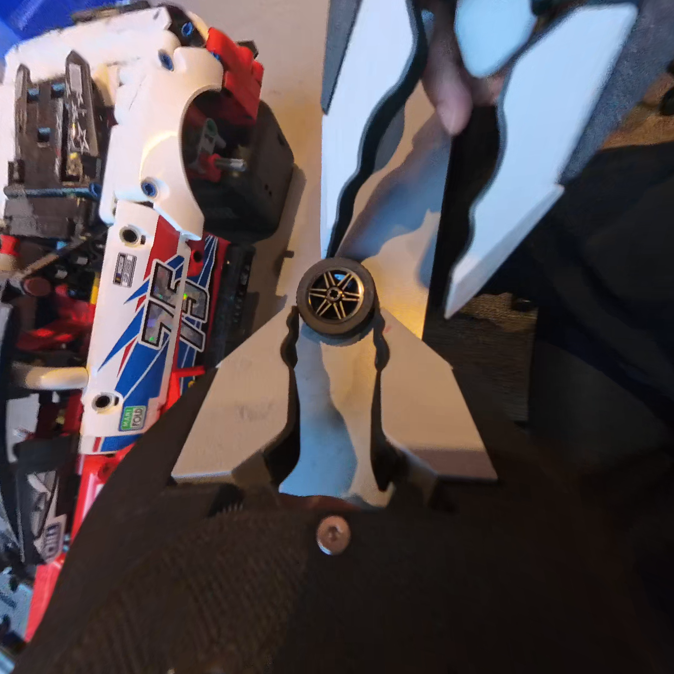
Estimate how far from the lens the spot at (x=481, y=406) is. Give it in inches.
around 3.1 in
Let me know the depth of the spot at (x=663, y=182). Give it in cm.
around 23.7 cm
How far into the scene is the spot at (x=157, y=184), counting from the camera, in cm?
around 10.5 cm
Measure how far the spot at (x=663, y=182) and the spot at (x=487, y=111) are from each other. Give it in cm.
around 19.0 cm
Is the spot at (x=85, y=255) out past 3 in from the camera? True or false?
true
